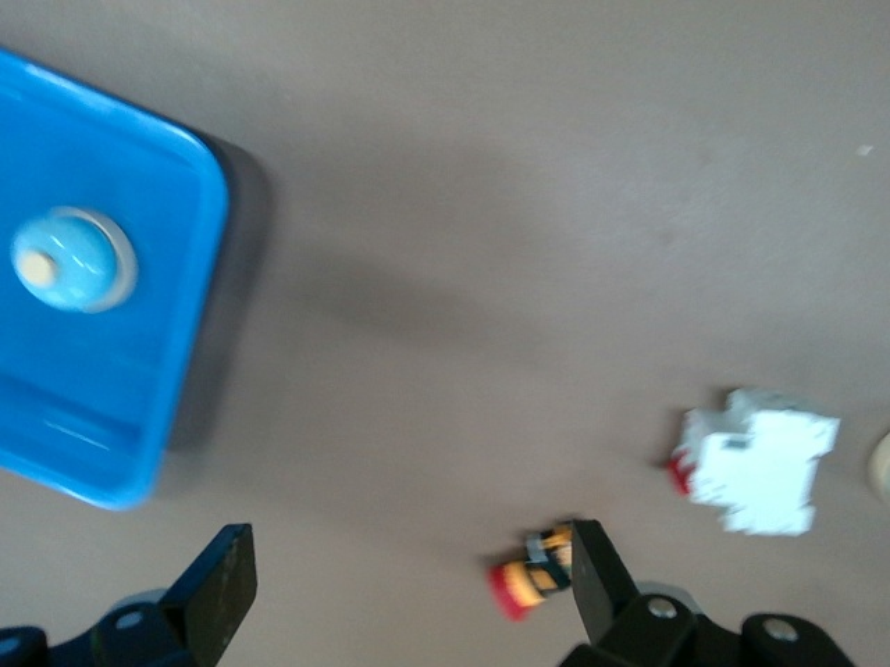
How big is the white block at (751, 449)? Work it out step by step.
Actual size ~ 8.6 cm
Endpoints: (729, 531), (768, 392)
Apparent size = sqrt((768 - 729)**2 + (531 - 392)**2) = 144 px
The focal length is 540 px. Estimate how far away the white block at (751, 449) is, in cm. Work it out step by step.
Depth = focal length * actual size / apparent size = 540 * 8.6 / 144 = 32.2 cm
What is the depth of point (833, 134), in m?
0.28
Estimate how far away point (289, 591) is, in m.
0.41
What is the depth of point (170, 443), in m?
0.38
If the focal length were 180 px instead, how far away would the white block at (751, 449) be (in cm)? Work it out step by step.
Depth = focal length * actual size / apparent size = 180 * 8.6 / 144 = 10.8 cm
